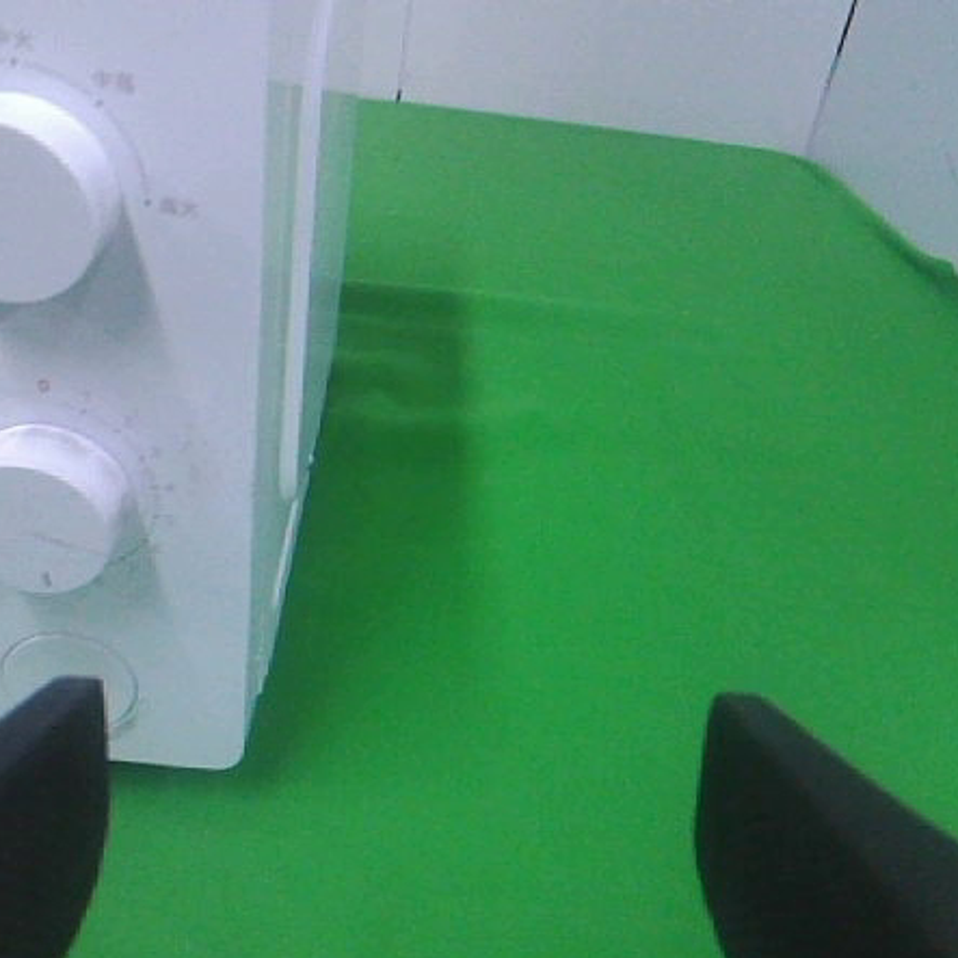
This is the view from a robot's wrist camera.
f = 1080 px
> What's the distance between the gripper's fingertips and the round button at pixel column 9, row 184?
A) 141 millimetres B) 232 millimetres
A
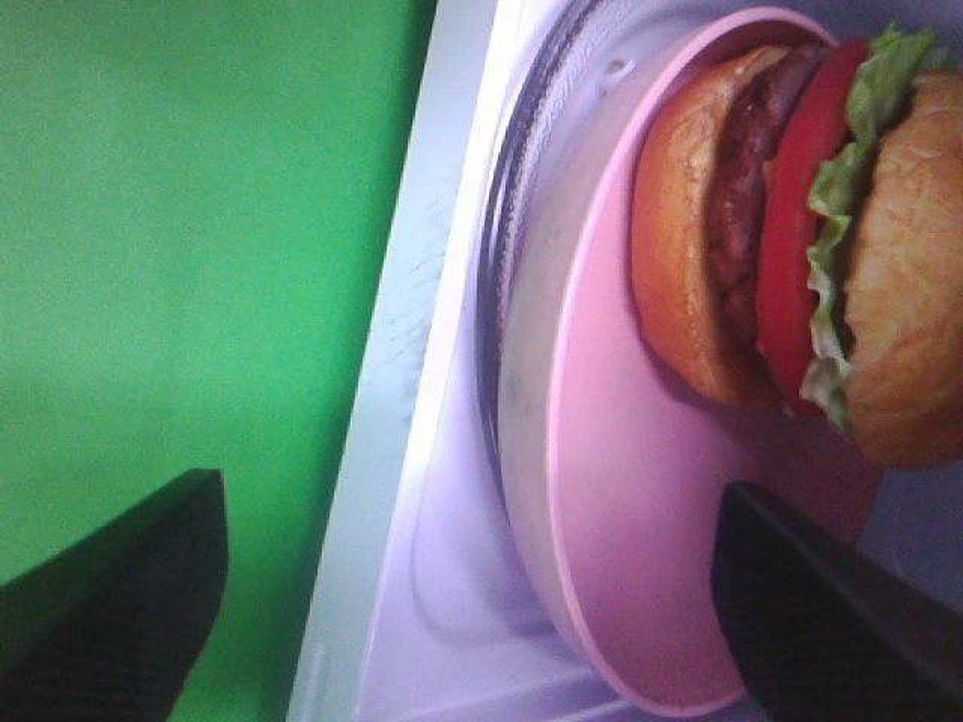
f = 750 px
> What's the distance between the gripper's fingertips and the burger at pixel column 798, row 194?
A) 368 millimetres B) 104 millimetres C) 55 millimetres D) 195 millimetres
B
